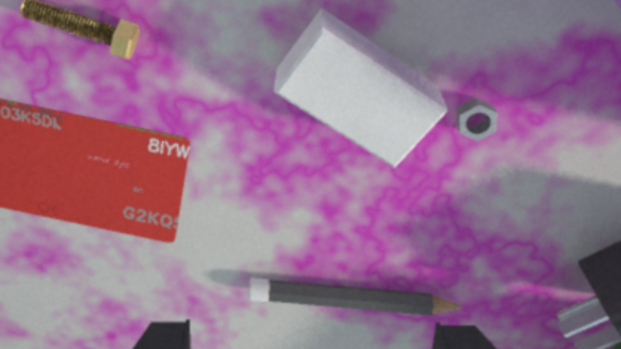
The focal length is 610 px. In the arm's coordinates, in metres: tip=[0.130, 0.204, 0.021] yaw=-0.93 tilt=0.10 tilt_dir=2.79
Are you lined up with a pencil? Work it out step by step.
Pencil: at (348, 297)
Going straight down, the gripper lands at: (313, 107)
Offset right in the image ≈ 0.019 m
Offset up in the image ≈ -0.097 m
Image right, in the arm's axes = (cos(yaw), sin(yaw)) = (cos(-0.93), sin(-0.93)) = (0.598, -0.802)
Image up, in the arm's axes = (-sin(yaw), cos(yaw)) = (0.802, 0.598)
Move = offset right * image right + offset up * image up = 0.019 * (0.598, -0.802) + (-0.097) * (0.802, 0.598) = (-0.066, -0.073) m
New position = tip + move = (0.130, 0.204) + (-0.066, -0.073) = (0.064, 0.131) m
Distance to move = sqrt((-0.066)^2 + (-0.073)^2) = 0.098 m
Lined up (within 0.02 m)? 0.098 >= 0.02, so no
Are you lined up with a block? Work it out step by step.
Block: at (358, 89)
Going straight down, the gripper lands at: (313, 107)
Offset right in the image ≈ 0.015 m
Offset up in the image ≈ 0.008 m
Image right, in the arm's axes = (cos(yaw), sin(yaw)) = (cos(-0.93), sin(-0.93)) = (0.598, -0.802)
Image up, in the arm's axes = (-sin(yaw), cos(yaw)) = (0.802, 0.598)
Move = offset right * image right + offset up * image up = 0.015 * (0.598, -0.802) + 0.008 * (0.802, 0.598) = (0.015, -0.007) m
New position = tip + move = (0.130, 0.204) + (0.015, -0.007) = (0.145, 0.197) m
Distance to move = sqrt(0.015^2 + (-0.007)^2) = 0.017 m
Lined up (within 0.02 m)? 0.017 < 0.02, so yes
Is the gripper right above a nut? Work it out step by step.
Nut: at (480, 128)
Going straight down, the gripper lands at: (313, 107)
Offset right in the image ≈ 0.061 m
Offset up in the image ≈ -0.015 m
Image right, in the arm's axes = (cos(yaw), sin(yaw)) = (cos(-0.93), sin(-0.93)) = (0.598, -0.802)
Image up, in the arm's axes = (-sin(yaw), cos(yaw)) = (0.802, 0.598)
Move = offset right * image right + offset up * image up = 0.061 * (0.598, -0.802) + (-0.015) * (0.802, 0.598) = (0.024, -0.058) m
New position = tip + move = (0.130, 0.204) + (0.024, -0.058) = (0.154, 0.146) m
Distance to move = sqrt(0.024^2 + (-0.058)^2) = 0.063 m
Lined up (within 0.02 m)? 0.063 >= 0.02, so no
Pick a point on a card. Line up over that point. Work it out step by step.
Card: at (82, 168)
Going straight down, the gripper lands at: (313, 107)
Offset right in the image ≈ -0.094 m
Offset up in the image ≈ -0.044 m
Image right, in the arm's axes = (cos(yaw), sin(yaw)) = (cos(-0.93), sin(-0.93)) = (0.598, -0.802)
Image up, in the arm's axes = (-sin(yaw), cos(yaw)) = (0.802, 0.598)
Move = offset right * image right + offset up * image up = -0.094 * (0.598, -0.802) + (-0.044) * (0.802, 0.598) = (-0.091, 0.049) m
New position = tip + move = (0.130, 0.204) + (-0.091, 0.049) = (0.039, 0.253) m
Distance to move = sqrt((-0.091)^2 + 0.049^2) = 0.103 m
Lined up before moving (within 0.02 m)? 0.103 >= 0.02, so no
